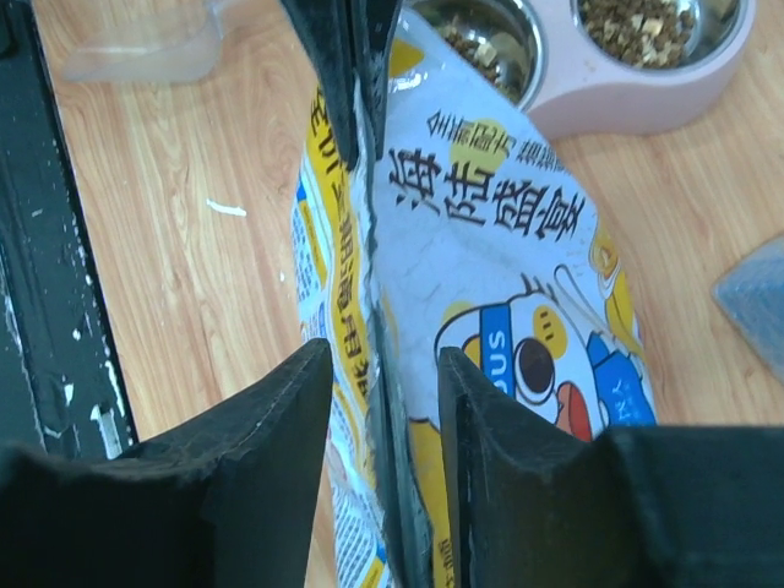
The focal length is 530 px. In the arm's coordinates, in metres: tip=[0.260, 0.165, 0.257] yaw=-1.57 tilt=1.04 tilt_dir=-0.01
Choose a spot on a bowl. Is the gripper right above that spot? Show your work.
Bowl: pixel (494, 25)
Spot straight below the gripper: (383, 356)
Gap right in the image ≈ 0.076 m
Gap up in the image ≈ 0.256 m
Image right, in the arm's axes = (cos(yaw), sin(yaw)) = (cos(-1.57), sin(-1.57)) = (0.001, -1.000)
Image up, in the arm's axes = (-sin(yaw), cos(yaw)) = (1.000, 0.001)
Move = gap right × image right + gap up × image up = 0.076 × (0.001, -1.000) + 0.256 × (1.000, 0.001) = (0.256, -0.076) m
Goal = tip + move = (0.260, 0.165) + (0.256, -0.076) = (0.516, 0.089) m
Distance to move = √(0.256² + (-0.076)²) = 0.267 m
Lined up (within 0.02 m)? 0.267 ≥ 0.02, so no
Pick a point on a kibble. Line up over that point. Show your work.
Kibble: pixel (641, 30)
Spot straight below the gripper: (383, 356)
Gap right in the image ≈ 0.186 m
Gap up in the image ≈ 0.250 m
Image right, in the arm's axes = (cos(yaw), sin(yaw)) = (cos(-1.57), sin(-1.57)) = (0.001, -1.000)
Image up, in the arm's axes = (-sin(yaw), cos(yaw)) = (1.000, 0.001)
Move = gap right × image right + gap up × image up = 0.186 × (0.001, -1.000) + 0.250 × (1.000, 0.001) = (0.250, -0.186) m
Goal = tip + move = (0.260, 0.165) + (0.250, -0.186) = (0.510, -0.021) m
Distance to move = √(0.250² + (-0.186)²) = 0.312 m
Lined up before moving (within 0.02 m)? 0.312 ≥ 0.02, so no
